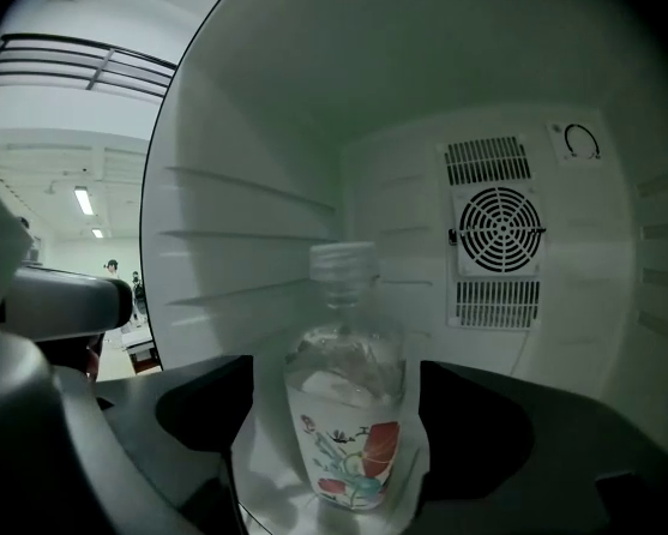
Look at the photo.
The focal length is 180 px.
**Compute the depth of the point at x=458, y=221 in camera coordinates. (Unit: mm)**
Roughly 161 mm.

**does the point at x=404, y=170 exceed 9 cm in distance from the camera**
Yes.

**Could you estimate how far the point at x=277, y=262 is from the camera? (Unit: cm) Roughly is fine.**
Maybe 15 cm.

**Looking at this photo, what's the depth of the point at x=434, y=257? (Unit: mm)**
Its depth is about 179 mm.

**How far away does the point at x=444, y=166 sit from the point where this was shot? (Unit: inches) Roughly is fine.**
Depth: 6 in.

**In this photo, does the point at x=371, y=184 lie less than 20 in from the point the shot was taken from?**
Yes.

